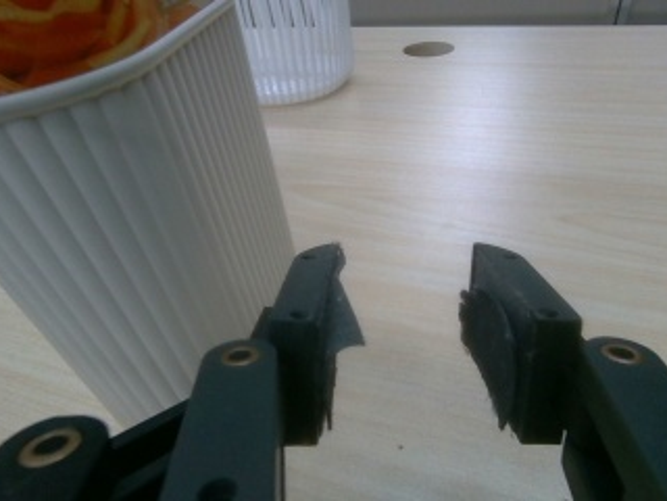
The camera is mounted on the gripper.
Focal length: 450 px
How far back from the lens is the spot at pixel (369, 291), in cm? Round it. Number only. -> 20
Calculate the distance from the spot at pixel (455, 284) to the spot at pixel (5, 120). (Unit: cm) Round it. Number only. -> 16
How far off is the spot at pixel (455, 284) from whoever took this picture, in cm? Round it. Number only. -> 19
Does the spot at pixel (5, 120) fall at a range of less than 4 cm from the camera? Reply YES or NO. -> NO
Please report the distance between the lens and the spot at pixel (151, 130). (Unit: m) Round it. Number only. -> 0.09
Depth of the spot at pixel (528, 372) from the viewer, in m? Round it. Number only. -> 0.07
